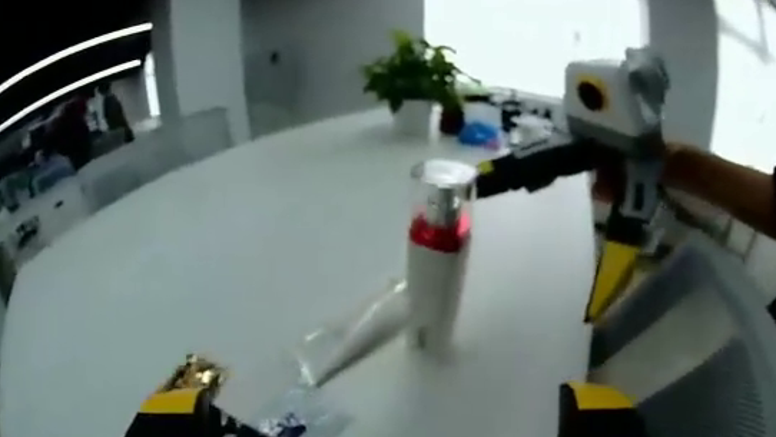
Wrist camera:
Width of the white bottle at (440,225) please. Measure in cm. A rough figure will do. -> 4
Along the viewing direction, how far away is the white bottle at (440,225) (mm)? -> 188
